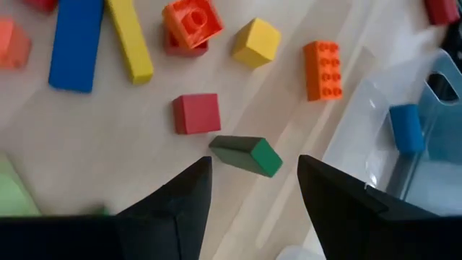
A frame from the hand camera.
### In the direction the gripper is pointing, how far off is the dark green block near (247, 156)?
0.04m ahead.

